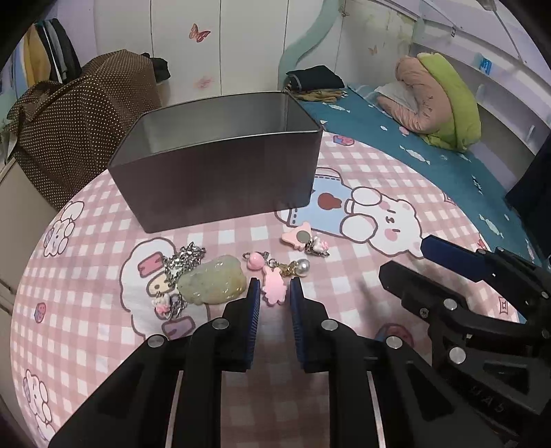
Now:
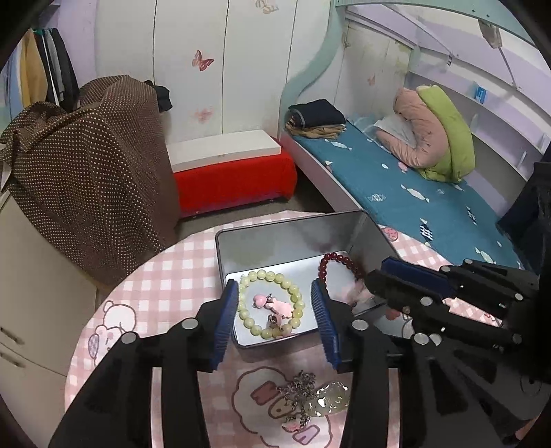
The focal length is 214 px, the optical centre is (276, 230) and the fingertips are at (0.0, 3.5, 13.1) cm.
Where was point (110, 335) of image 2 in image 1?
[61, 225]
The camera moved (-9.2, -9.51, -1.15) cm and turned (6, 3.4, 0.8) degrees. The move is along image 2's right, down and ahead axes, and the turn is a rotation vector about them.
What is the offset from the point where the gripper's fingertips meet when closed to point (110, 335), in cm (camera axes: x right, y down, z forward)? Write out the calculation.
Same point in image 1: (61, 225)
Lens distortion: too large to triangulate
Depth ≈ 15.0 cm
Right of the camera ≈ -17.3 cm
Down from the camera ≈ 10.8 cm
From the fingertips = (right, down, depth) − fingertips = (-17.3, 10.8, 15.0) − (0.0, 3.5, 13.1) = (-17.3, 7.3, 1.9) cm
Would the fingertips close on that exact spot? no
